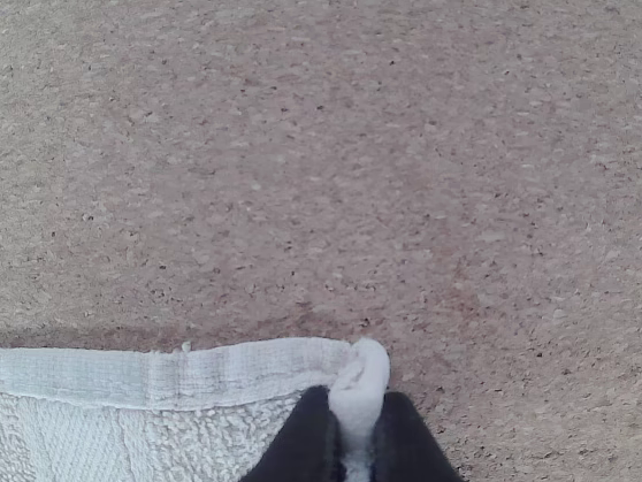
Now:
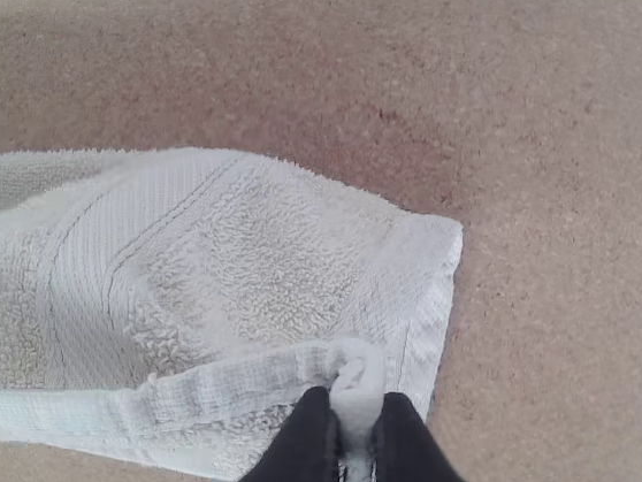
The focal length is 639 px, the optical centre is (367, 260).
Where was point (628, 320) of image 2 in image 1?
out of view
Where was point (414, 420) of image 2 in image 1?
on the gripper
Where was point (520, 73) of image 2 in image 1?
[495, 417]
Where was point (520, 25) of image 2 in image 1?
[477, 308]
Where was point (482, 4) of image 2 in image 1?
[383, 285]
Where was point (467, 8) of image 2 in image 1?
[353, 310]
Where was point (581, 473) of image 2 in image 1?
out of view
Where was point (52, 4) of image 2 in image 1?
out of view
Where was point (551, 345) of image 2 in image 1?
out of view
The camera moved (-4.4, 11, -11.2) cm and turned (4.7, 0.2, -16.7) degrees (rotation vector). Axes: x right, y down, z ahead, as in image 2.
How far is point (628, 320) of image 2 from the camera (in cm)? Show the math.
In image 1: out of view, so can't triangulate
Depth ≈ 21.3 cm
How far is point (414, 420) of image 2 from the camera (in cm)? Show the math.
In image 1: it moves with the camera, so can't triangulate
Depth ≈ 8.0 cm
